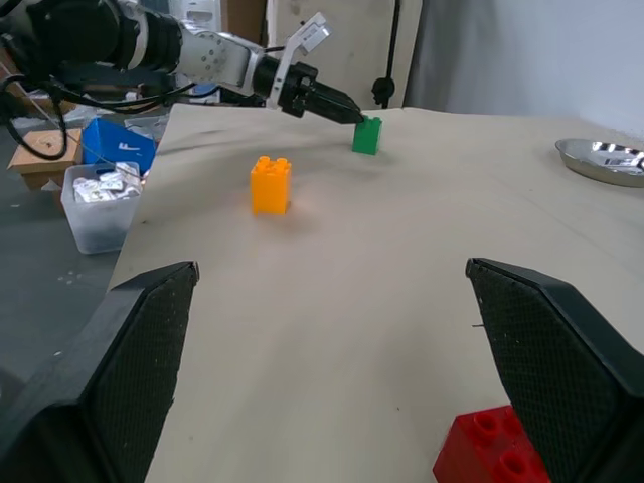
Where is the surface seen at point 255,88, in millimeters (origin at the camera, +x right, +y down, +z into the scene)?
(-72, -180, 475)

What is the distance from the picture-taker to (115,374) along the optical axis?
0.060 metres

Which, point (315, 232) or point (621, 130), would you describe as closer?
point (315, 232)

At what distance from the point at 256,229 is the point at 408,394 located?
0.182 metres

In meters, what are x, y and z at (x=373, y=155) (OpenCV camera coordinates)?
(0.073, -0.105, 0.501)

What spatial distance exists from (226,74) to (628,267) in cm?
43.6

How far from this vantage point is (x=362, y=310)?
252 millimetres

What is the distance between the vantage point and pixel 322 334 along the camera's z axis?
0.231 metres

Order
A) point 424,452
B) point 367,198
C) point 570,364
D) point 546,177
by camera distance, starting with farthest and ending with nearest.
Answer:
point 546,177 > point 367,198 > point 424,452 > point 570,364

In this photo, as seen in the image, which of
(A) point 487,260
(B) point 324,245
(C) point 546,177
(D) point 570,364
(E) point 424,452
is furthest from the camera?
(C) point 546,177

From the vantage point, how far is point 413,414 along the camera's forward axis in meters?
0.190

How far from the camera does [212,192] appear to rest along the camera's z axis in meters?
0.379

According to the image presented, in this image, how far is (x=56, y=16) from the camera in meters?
0.309

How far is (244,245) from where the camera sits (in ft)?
1.010

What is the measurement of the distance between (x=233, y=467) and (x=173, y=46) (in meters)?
0.387

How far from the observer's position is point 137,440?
0.067m

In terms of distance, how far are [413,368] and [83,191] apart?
54.34 inches

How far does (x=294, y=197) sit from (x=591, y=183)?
37.6cm

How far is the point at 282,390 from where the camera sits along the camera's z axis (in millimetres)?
196

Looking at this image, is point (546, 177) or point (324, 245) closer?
point (324, 245)

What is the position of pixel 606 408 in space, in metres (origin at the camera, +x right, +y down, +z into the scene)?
(0.043, 0.025, 0.058)

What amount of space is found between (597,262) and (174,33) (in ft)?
1.449

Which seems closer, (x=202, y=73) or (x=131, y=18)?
(x=131, y=18)
